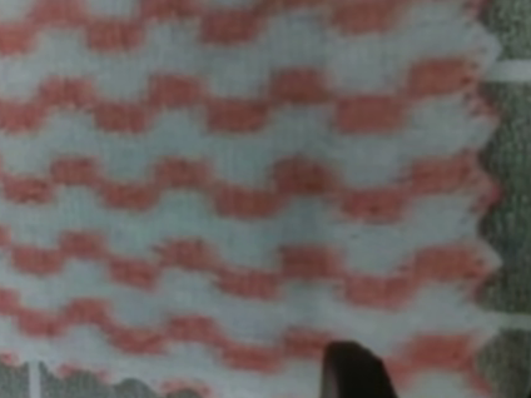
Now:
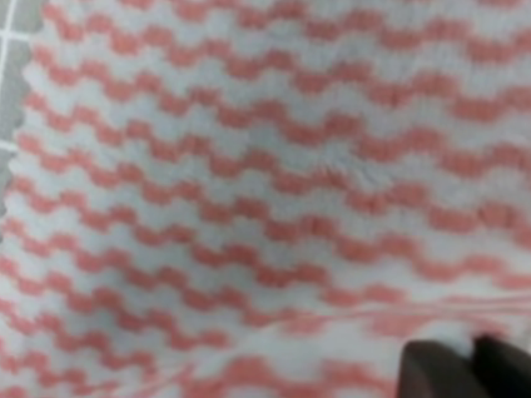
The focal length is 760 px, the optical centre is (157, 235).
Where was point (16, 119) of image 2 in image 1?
out of view
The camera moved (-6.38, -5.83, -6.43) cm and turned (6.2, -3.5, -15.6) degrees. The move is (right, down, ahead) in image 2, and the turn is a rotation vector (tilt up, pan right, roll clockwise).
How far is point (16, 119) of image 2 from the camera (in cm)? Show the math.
Match in image 1: out of view, so can't triangulate
Estimated depth ≈ 27.4 cm
